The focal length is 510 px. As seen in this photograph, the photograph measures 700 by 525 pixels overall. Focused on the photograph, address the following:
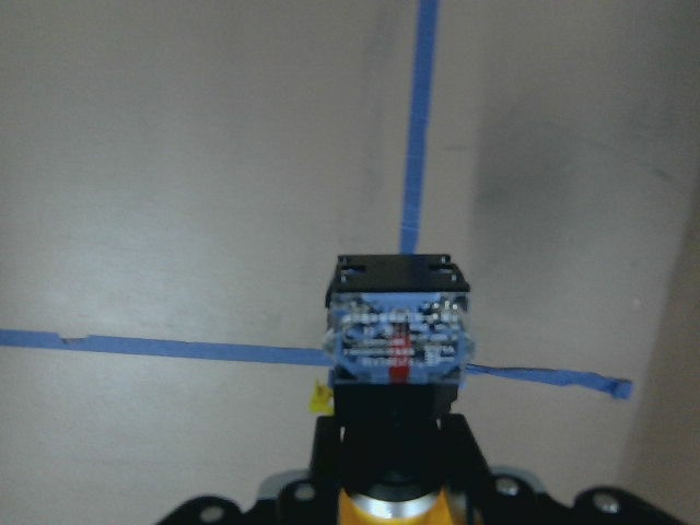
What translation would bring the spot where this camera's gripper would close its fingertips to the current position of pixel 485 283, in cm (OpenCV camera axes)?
(5.5, -4.8, 9.6)

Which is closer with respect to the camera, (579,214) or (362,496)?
(362,496)

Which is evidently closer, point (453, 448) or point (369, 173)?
point (453, 448)

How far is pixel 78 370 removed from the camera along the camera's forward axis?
0.271m

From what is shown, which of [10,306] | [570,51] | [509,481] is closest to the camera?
[509,481]

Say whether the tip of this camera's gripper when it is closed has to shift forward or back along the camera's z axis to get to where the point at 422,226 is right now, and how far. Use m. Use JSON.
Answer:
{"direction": "forward", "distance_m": 0.091}

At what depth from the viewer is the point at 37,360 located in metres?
0.270

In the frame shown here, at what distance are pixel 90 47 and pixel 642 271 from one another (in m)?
0.288

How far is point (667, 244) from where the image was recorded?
0.250m

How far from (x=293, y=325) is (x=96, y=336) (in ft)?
0.342

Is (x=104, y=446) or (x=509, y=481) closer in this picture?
(x=509, y=481)

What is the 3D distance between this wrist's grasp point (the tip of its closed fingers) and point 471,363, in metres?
0.116

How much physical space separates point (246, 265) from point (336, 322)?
0.458 ft

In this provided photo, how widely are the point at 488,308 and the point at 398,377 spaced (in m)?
0.143

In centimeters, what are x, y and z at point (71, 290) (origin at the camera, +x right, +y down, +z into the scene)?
(-14.4, 1.3, 26.2)

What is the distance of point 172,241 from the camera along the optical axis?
255 mm

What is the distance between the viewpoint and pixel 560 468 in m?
0.276

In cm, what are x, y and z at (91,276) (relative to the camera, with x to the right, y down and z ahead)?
(-13.3, 0.6, 26.0)

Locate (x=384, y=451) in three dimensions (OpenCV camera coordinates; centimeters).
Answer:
(0.9, 5.0, 13.5)

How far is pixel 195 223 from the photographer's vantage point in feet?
0.830

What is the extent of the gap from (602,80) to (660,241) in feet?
0.274

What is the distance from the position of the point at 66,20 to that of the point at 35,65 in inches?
1.02

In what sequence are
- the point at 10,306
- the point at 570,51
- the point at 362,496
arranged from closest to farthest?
the point at 362,496, the point at 570,51, the point at 10,306

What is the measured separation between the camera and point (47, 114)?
244mm

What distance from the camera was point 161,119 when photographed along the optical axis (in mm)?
243

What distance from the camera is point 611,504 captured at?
4.03 inches

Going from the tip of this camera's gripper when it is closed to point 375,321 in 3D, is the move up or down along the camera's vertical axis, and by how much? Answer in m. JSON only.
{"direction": "up", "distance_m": 0.044}
